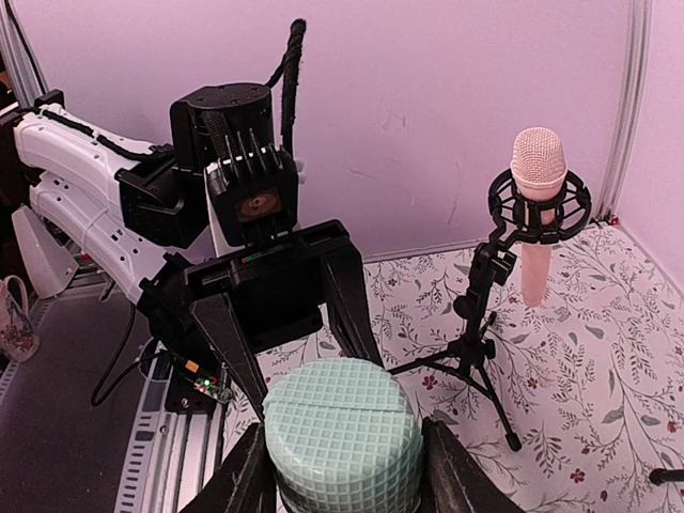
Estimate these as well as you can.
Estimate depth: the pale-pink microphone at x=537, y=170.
25 cm
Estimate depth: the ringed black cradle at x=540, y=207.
27 cm
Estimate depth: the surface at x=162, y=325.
38 cm
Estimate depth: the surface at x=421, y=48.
46 cm
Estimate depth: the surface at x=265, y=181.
14 cm
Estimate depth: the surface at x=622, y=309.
43 cm
